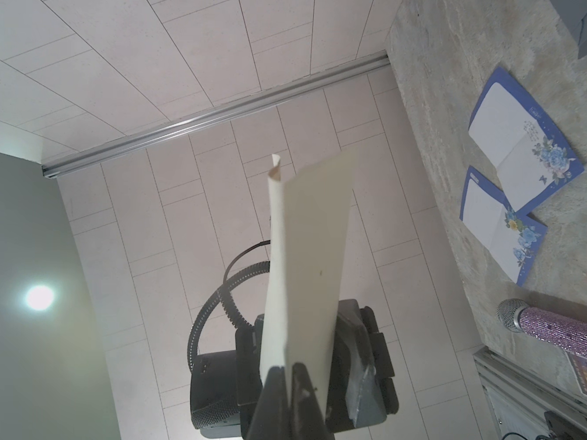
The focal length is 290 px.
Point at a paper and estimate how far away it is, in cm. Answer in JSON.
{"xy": [522, 142], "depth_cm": 41.2}
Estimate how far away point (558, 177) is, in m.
0.367
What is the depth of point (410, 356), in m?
0.726
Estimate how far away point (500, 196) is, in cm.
48.0
